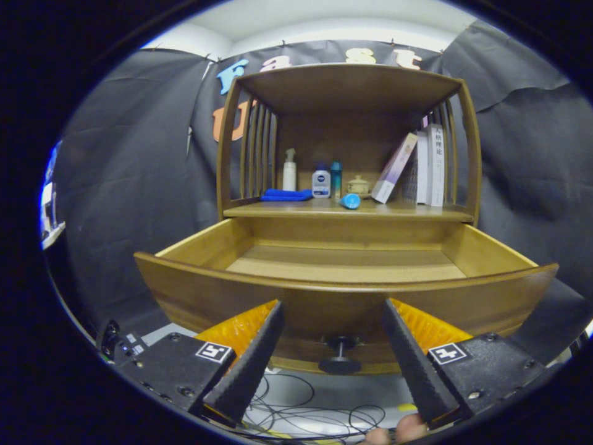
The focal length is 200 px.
Prompt: Tell me how far into the scene the white pump bottle seen at [290, 170] sits, measured from the camera. Answer in mm. Number only.
Response: 680

Prompt: Find out if the folded blue cloth seen at [286, 194] is farther than 300 millimeters from the camera
(yes/no)
Response: yes

Prompt: Estimate the distance between the camera and the small lotion bottle seen at [321, 183]. Answer in mm. Number only.
Response: 658

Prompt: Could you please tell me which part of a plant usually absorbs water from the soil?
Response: The roots

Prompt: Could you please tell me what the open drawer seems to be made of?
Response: Wood

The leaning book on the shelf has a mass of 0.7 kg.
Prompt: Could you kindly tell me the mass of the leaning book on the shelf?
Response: 0.7 kg

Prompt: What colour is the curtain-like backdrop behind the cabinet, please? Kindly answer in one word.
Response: Black

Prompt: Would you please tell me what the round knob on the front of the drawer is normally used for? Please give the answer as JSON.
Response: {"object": "knob", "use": "pulling the drawer open and pushing it closed"}

